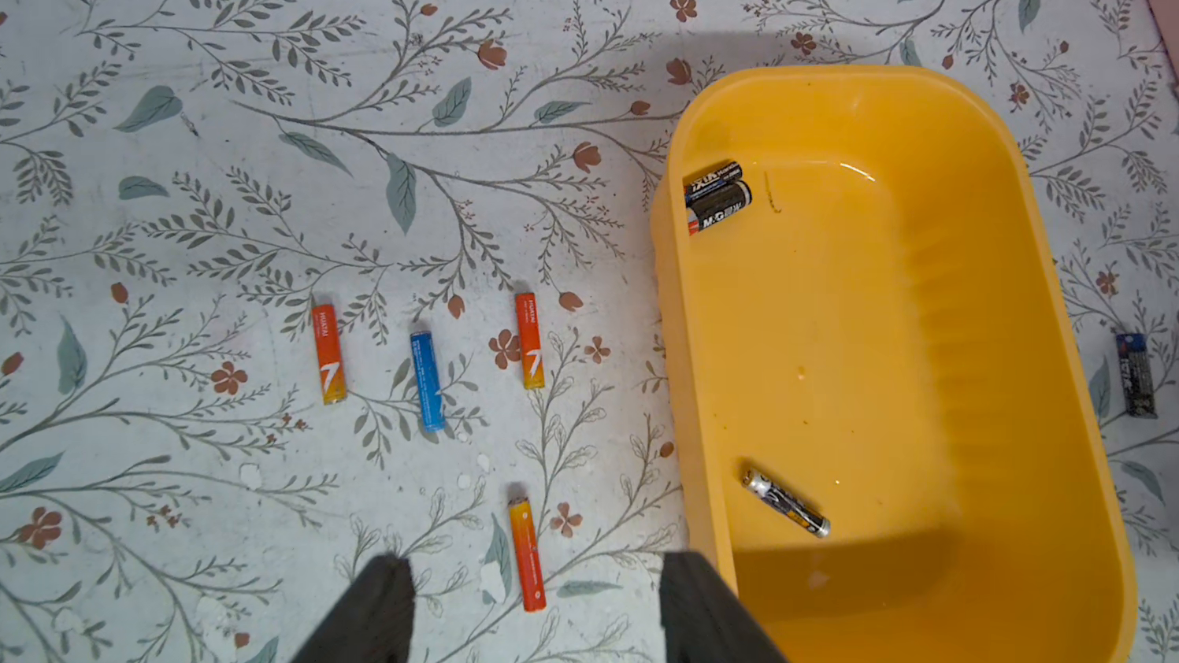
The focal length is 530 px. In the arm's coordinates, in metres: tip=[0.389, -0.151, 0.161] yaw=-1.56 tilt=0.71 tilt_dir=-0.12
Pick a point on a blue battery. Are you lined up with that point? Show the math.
Blue battery: at (431, 406)
Where the gripper would land, going straight down: (518, 480)
Error right in the picture ≈ -0.040 m
Error up in the picture ≈ 0.032 m
Picture right, in the arm's axes = (cos(yaw), sin(yaw)) = (cos(-1.56), sin(-1.56)) = (0.011, -1.000)
Picture up, in the arm's axes = (-sin(yaw), cos(yaw)) = (1.000, 0.011)
Move = error right × picture right + error up × picture up = -0.040 × (0.011, -1.000) + 0.032 × (1.000, 0.011) = (0.032, 0.040) m
Goal = tip + move = (0.389, -0.151) + (0.032, 0.040) = (0.421, -0.111) m
Distance to move = √(0.032² + 0.040²) = 0.051 m
Lined up (within 0.02 m)? 0.051 ≥ 0.02, so no
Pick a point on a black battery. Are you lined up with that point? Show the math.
Black battery: at (725, 199)
Where the gripper would land, going straight down: (518, 480)
Error right in the picture ≈ 0.103 m
Error up in the picture ≈ 0.127 m
Picture right, in the arm's axes = (cos(yaw), sin(yaw)) = (cos(-1.56), sin(-1.56)) = (0.011, -1.000)
Picture up, in the arm's axes = (-sin(yaw), cos(yaw)) = (1.000, 0.011)
Move = error right × picture right + error up × picture up = 0.103 × (0.011, -1.000) + 0.127 × (1.000, 0.011) = (0.128, -0.102) m
Goal = tip + move = (0.389, -0.151) + (0.128, -0.102) = (0.517, -0.253) m
Distance to move = √(0.128² + (-0.102)²) = 0.164 m
Lined up (within 0.02 m)? 0.164 ≥ 0.02, so no
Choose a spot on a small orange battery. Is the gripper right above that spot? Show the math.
Small orange battery: at (526, 547)
Where the gripper would land, going straight down: (518, 480)
Error right in the picture ≈ 0.004 m
Error up in the picture ≈ -0.024 m
Picture right, in the arm's axes = (cos(yaw), sin(yaw)) = (cos(-1.56), sin(-1.56)) = (0.011, -1.000)
Picture up, in the arm's axes = (-sin(yaw), cos(yaw)) = (1.000, 0.011)
Move = error right × picture right + error up × picture up = 0.004 × (0.011, -1.000) + (-0.024) × (1.000, 0.011) = (-0.024, -0.004) m
Goal = tip + move = (0.389, -0.151) + (-0.024, -0.004) = (0.365, -0.155) m
Distance to move = √((-0.024)² + (-0.004)²) = 0.024 m
Lined up (within 0.02 m)? 0.024 ≥ 0.02, so no
